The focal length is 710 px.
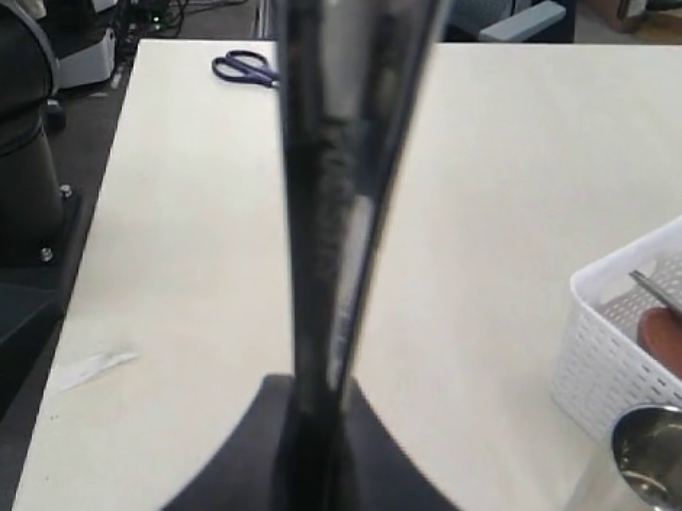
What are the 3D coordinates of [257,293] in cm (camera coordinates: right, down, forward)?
(-6.1, 2.8, 52.3)

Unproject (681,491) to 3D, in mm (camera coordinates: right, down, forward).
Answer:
(173, 120, 384)

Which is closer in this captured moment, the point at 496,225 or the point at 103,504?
the point at 103,504

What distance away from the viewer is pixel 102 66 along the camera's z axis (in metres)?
2.259

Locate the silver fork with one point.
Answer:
(334, 147)

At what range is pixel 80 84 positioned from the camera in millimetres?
2295

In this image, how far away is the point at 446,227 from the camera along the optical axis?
0.596m

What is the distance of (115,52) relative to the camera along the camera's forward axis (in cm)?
239.6

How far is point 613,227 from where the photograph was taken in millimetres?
612

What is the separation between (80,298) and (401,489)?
464 mm

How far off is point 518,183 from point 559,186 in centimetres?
3.5

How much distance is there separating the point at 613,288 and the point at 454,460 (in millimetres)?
145

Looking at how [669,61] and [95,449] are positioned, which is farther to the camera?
[669,61]

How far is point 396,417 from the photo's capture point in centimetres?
45.3

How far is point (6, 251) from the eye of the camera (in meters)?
0.490

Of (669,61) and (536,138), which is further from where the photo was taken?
(669,61)

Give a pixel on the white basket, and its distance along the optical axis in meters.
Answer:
(640, 307), 0.472 meters

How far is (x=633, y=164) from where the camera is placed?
683mm

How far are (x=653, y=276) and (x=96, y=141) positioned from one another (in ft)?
6.152
